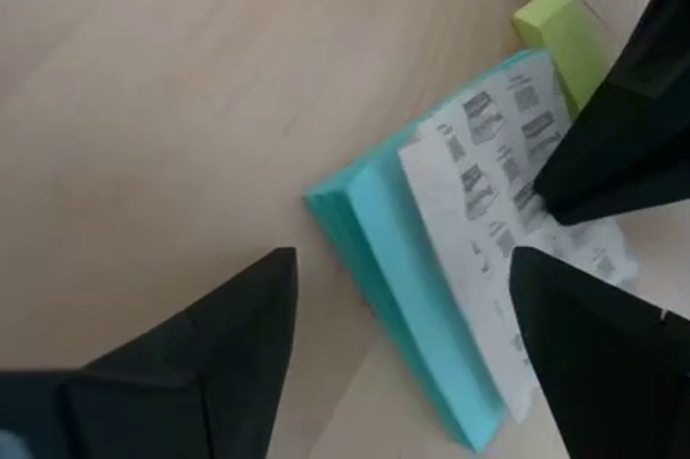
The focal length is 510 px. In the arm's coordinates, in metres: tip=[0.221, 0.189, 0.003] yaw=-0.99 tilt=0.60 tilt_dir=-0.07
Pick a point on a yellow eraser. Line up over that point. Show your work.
Yellow eraser: at (552, 18)
Where the gripper would land: (380, 263)
Error right in the image ≈ 0.058 m
Error up in the image ≈ 0.071 m
Image right, in the arm's axes = (cos(yaw), sin(yaw)) = (cos(-0.99), sin(-0.99)) = (0.549, -0.836)
Image up, in the arm's axes = (-sin(yaw), cos(yaw)) = (0.836, 0.549)
Move = error right × image right + error up × image up = 0.058 × (0.549, -0.836) + 0.071 × (0.836, 0.549) = (0.091, -0.010) m
Target = tip + move = (0.221, 0.189) + (0.091, -0.010) = (0.312, 0.179) m
Distance to move = √(0.091² + (-0.010)²) = 0.092 m
Already lined up (within 0.02 m)? 0.092 ≥ 0.02, so no
